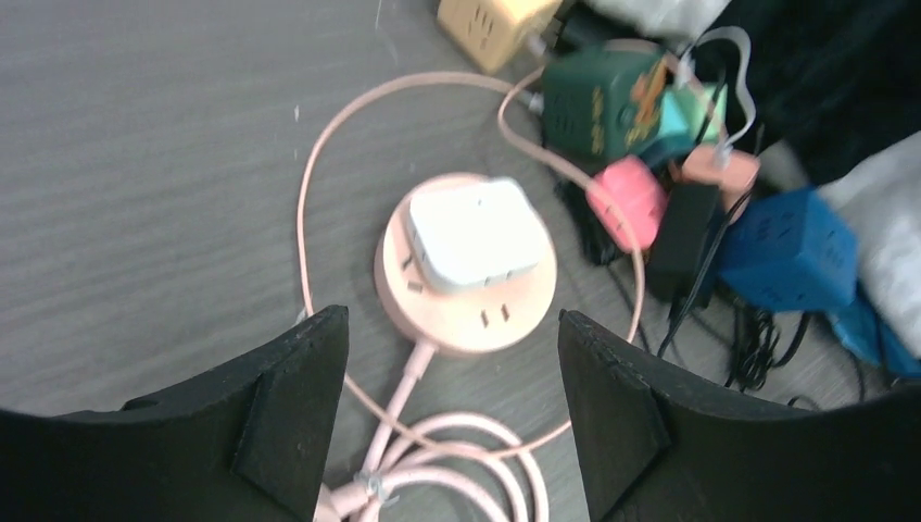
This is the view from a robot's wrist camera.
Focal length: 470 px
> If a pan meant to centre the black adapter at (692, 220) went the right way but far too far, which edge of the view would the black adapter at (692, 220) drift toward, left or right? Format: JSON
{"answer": "left"}
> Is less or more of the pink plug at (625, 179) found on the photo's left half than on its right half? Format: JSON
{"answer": "less"}
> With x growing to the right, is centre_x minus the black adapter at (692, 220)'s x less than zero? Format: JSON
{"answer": "yes"}
